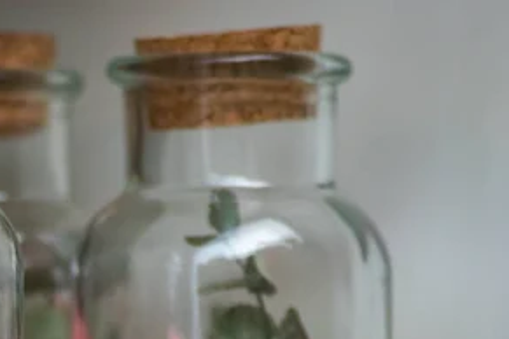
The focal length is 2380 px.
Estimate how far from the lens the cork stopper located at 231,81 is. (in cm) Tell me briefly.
Roughly 55.5 cm.
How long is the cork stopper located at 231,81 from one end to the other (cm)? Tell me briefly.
Maybe 4.1 cm.
